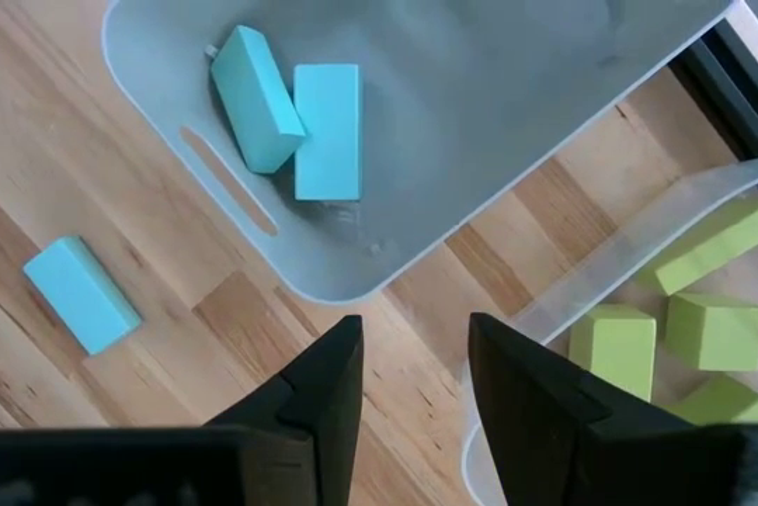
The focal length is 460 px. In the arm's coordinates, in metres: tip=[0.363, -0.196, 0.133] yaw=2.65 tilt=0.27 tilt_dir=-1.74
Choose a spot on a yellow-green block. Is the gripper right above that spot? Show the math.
Yellow-green block: at (748, 219)
Spot straight below the gripper: (419, 261)
Offset right in the picture ≈ 0.148 m
Offset up in the picture ≈ 0.025 m
Picture right, in the arm's axes = (cos(yaw), sin(yaw)) = (cos(2.65), sin(2.65)) = (-0.882, 0.472)
Picture up, in the arm's axes = (-sin(yaw), cos(yaw)) = (-0.472, -0.882)
Move = offset right · picture right + offset up · picture up = 0.148 · (-0.882, 0.472) + 0.025 · (-0.472, -0.882) = (-0.142, 0.048) m
Goal = tip + move = (0.363, -0.196) + (-0.142, 0.048) = (0.221, -0.148) m
Length of the move = √((-0.142)² + 0.048²) = 0.150 m
Lined up (within 0.02 m)? 0.150 ≥ 0.02, so no
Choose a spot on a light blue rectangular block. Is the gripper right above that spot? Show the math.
Light blue rectangular block: at (264, 120)
Spot straight below the gripper: (419, 261)
Offset right in the picture ≈ -0.069 m
Offset up in the picture ≈ 0.067 m
Picture right, in the arm's axes = (cos(yaw), sin(yaw)) = (cos(2.65), sin(2.65)) = (-0.882, 0.472)
Picture up, in the arm's axes = (-sin(yaw), cos(yaw)) = (-0.472, -0.882)
Move = offset right · picture right + offset up · picture up = -0.069 · (-0.882, 0.472) + 0.067 · (-0.472, -0.882) = (0.029, -0.092) m
Goal = tip + move = (0.363, -0.196) + (0.029, -0.092) = (0.392, -0.288) m
Length of the move = √(0.029² + (-0.092)²) = 0.096 m
Lined up (within 0.02 m)? 0.096 ≥ 0.02, so no
